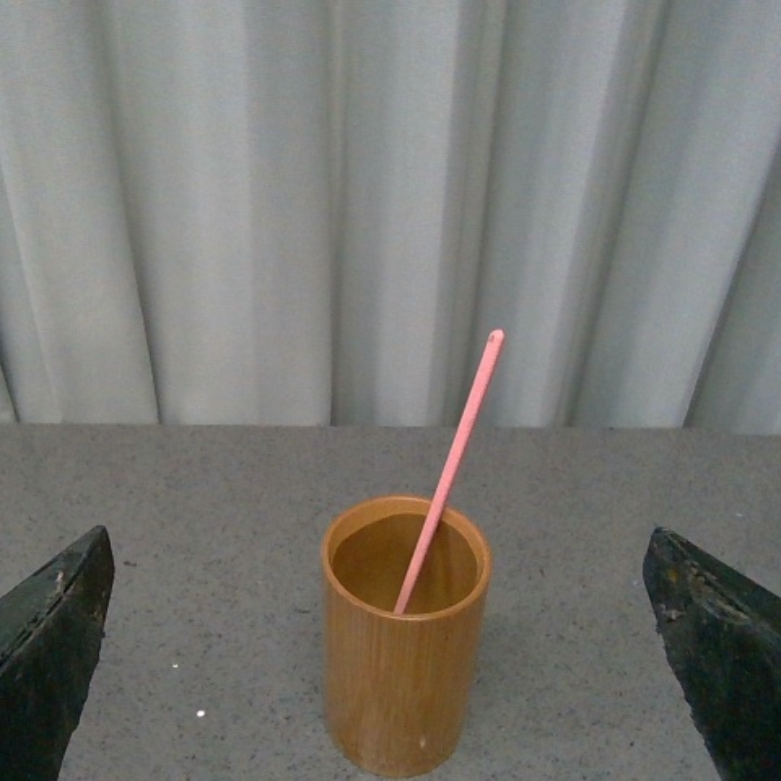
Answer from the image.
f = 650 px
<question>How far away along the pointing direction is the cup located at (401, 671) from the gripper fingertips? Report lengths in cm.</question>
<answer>11.7 cm.</answer>
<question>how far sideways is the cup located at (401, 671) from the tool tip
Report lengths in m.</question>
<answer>Right by 0.032 m.</answer>
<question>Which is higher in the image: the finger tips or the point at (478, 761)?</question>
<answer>The finger tips.</answer>
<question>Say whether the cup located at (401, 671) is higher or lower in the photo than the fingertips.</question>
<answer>Lower.</answer>
